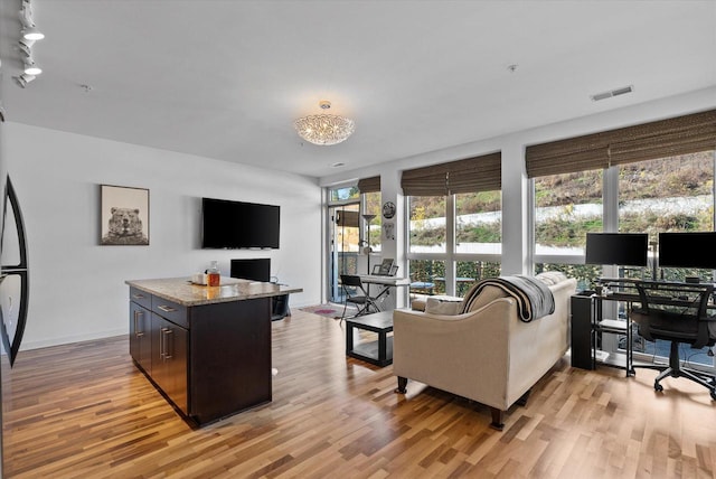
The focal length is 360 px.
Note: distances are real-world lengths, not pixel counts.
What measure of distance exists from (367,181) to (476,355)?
14.5 ft

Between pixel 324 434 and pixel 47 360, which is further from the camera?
pixel 47 360

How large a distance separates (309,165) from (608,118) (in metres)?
4.25

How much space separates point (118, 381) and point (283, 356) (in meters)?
1.50

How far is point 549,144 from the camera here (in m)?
4.27

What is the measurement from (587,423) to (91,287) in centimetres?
543

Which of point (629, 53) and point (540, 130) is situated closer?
point (629, 53)

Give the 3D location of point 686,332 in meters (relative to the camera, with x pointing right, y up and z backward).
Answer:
(2.66, -0.76, -2.88)

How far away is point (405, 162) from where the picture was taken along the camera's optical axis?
5762mm

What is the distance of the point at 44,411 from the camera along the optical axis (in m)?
2.61

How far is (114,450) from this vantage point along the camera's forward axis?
212 centimetres

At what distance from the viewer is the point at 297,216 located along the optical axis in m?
6.88

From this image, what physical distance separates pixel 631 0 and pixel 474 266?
355 cm

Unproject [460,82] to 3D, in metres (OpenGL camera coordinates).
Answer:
(0.89, 1.36, -3.08)

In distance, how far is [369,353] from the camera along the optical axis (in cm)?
381

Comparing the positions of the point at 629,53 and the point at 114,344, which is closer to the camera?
the point at 629,53

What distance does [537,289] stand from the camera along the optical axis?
105 inches

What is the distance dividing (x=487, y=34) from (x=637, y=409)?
2902 millimetres

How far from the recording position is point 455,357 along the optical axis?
2.55 m

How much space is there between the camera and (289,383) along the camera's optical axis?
3121 millimetres

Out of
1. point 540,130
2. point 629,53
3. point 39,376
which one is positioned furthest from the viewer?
point 540,130

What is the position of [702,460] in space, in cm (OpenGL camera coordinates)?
(195, -125, -201)

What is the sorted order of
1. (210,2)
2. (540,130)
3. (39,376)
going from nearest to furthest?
(210,2) < (39,376) < (540,130)
